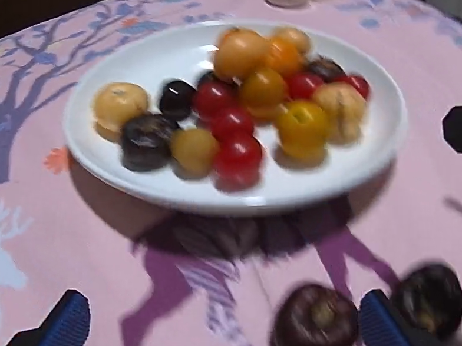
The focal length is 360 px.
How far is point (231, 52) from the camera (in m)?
0.24
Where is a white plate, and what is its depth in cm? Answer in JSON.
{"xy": [177, 53], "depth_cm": 33.6}
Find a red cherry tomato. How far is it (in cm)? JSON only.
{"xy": [236, 164], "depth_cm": 20.8}
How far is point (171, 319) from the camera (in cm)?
17.7
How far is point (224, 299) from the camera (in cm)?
18.3
